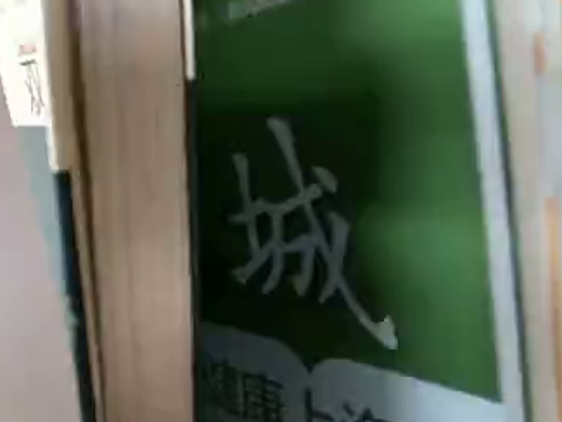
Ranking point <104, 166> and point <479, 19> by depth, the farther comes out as point <479, 19>.
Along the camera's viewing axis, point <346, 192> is 0.14m out.
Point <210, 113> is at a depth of 0.16m.
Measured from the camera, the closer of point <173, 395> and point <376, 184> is point <173, 395>.
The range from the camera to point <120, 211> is 0.08m.
